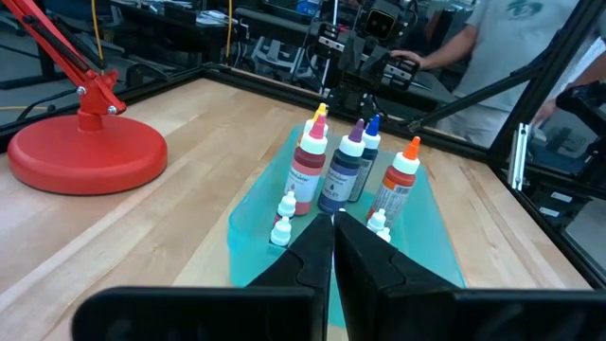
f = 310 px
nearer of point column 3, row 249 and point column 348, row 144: point column 3, row 249
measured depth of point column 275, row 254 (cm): 22
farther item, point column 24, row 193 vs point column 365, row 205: point column 365, row 205
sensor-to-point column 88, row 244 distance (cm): 26
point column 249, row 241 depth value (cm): 22
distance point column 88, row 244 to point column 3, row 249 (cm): 5
